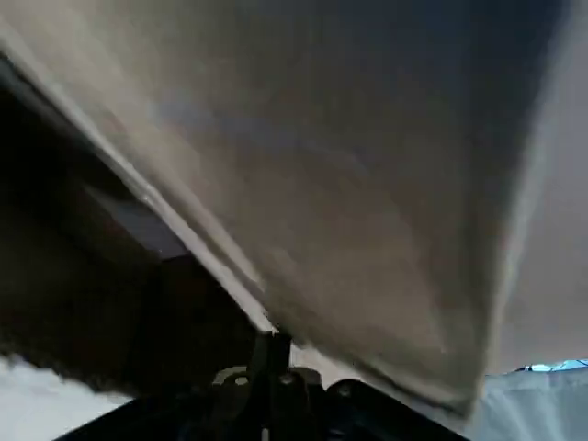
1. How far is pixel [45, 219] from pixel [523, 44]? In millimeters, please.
300
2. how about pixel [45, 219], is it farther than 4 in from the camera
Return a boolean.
true
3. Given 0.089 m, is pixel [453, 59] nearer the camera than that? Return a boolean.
false
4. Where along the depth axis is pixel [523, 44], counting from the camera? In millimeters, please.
201
